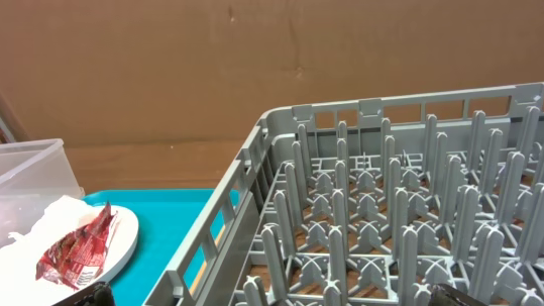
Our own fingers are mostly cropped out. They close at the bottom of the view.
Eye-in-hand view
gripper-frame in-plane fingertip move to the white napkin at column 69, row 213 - Left 11 inches / down 6 inches.
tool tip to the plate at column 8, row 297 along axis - 8 inches.
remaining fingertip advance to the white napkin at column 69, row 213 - 12 inches.
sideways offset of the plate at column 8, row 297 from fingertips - Left 11 inches.
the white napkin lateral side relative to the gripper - Left.
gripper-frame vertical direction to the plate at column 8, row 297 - Down.
